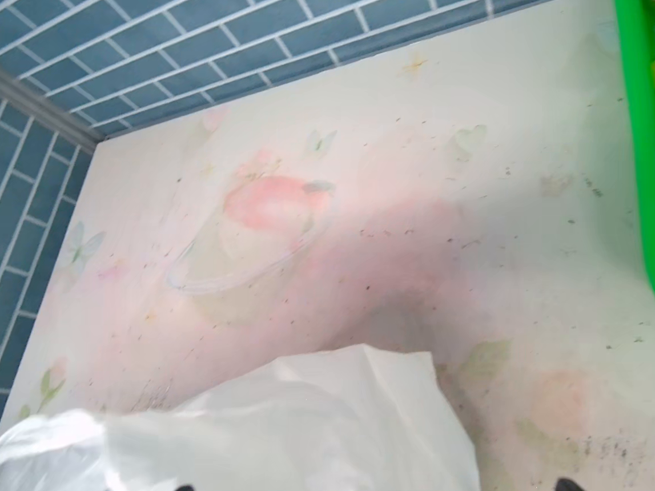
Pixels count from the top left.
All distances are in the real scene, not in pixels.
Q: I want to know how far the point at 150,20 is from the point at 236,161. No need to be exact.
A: They're about 211 millimeters apart.
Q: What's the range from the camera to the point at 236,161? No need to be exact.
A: 601 millimeters from the camera.
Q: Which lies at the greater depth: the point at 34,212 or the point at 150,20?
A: Probably the point at 34,212.
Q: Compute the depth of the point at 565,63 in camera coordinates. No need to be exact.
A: Around 390 millimeters.
